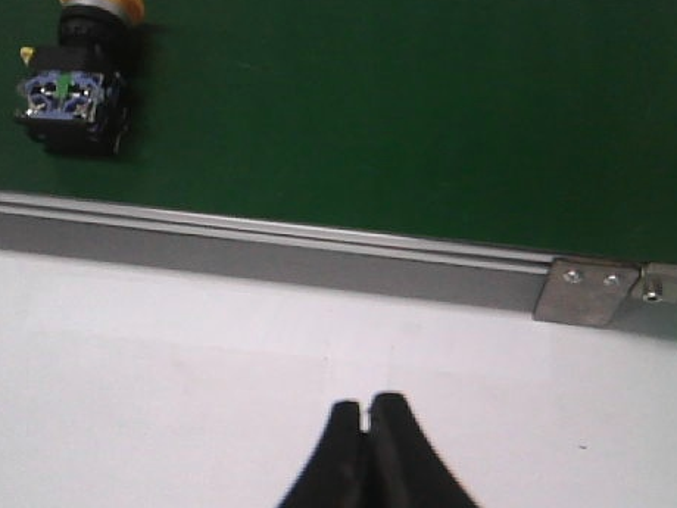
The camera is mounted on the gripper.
Guess how far the spot at [671, 494] is from the lens.
A: 9.9 cm
B: 30.6 cm
C: 5.7 cm
D: 17.4 cm
B

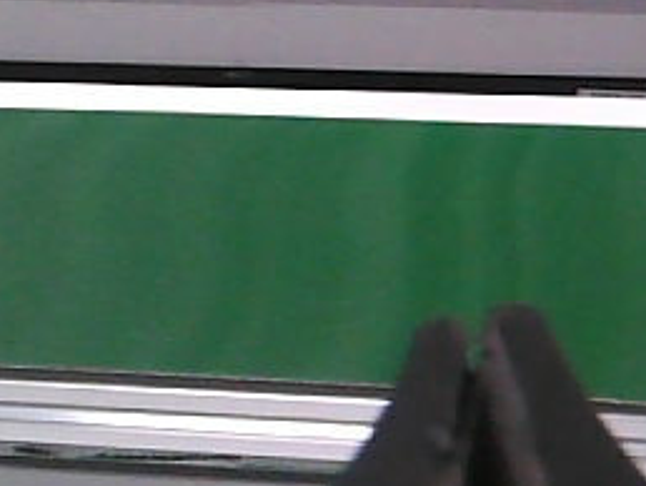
Guess how far the spot at [341, 407] is from the lens.
A: 15.1 cm
B: 32.5 cm
C: 7.0 cm
D: 3.3 cm
B

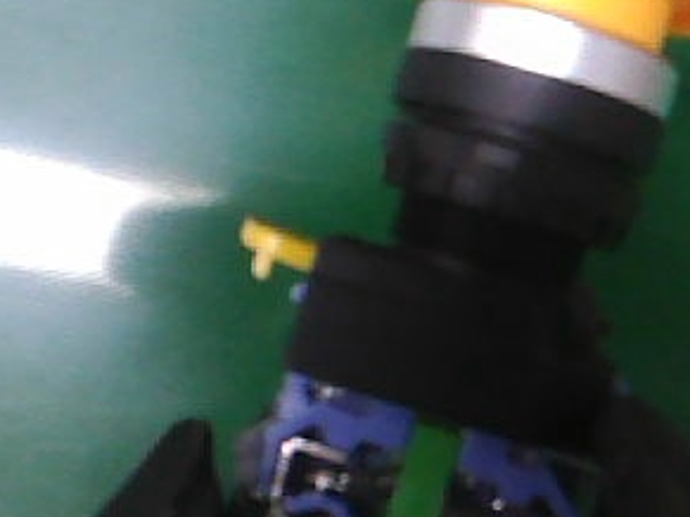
Guess how far the spot at [354, 58] is from the lens.
A: 18.5 cm
B: 28.6 cm
A

